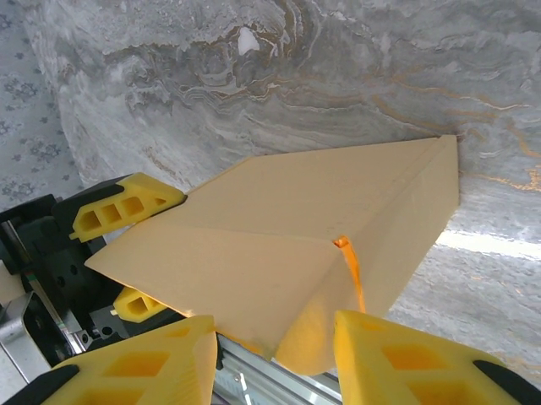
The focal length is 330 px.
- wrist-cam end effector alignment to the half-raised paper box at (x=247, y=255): 1.0 cm to the left and 0.3 cm up
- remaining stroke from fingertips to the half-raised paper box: 3.2 cm
